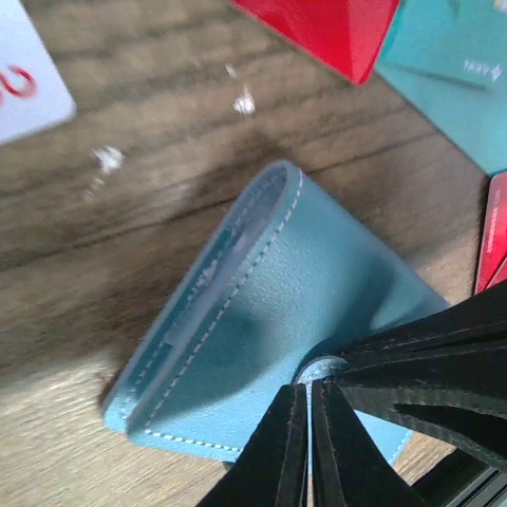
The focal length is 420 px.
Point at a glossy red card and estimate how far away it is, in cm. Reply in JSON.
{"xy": [343, 32], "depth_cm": 10.3}
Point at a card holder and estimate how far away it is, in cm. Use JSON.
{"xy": [293, 280], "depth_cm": 10.0}
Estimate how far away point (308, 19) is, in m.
0.097
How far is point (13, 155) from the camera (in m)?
0.077
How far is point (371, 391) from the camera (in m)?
0.104
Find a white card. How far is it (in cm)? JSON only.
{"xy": [18, 97], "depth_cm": 7.4}
